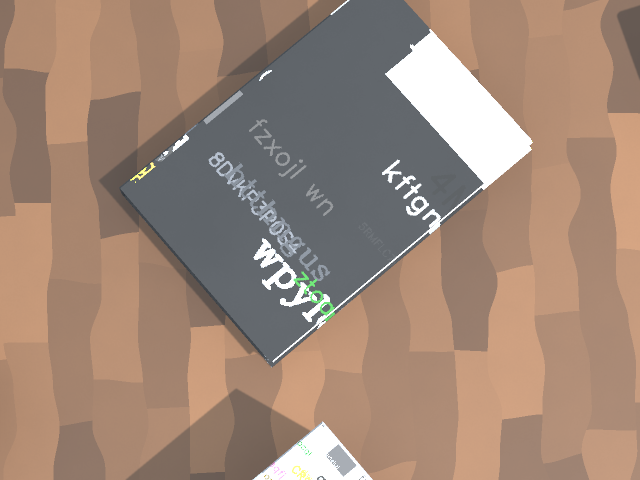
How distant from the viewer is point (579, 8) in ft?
4.517

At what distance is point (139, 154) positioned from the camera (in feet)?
4.481

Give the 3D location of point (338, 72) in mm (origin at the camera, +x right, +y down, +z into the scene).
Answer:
(9, -85, 1358)

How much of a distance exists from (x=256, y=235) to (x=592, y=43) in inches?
7.88

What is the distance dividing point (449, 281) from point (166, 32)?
0.196 meters

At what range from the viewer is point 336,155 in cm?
134.8

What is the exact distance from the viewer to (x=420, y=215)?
133.9 centimetres

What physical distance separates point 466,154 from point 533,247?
0.189 feet

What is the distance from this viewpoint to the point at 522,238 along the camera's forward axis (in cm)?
134.8

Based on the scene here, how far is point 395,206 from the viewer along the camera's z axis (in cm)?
134.0

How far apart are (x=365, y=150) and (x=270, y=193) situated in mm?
53

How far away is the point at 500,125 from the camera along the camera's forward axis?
53.09 inches

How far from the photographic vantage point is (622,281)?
4.401 feet

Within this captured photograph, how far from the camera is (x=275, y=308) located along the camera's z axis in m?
1.330

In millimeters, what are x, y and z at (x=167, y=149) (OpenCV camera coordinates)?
(-77, -46, 1353)

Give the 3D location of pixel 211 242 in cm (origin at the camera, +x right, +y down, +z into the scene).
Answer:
(-5.4, 0.1, 133.9)

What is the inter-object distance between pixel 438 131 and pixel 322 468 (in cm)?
19.0

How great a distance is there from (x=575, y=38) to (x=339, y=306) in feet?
0.607
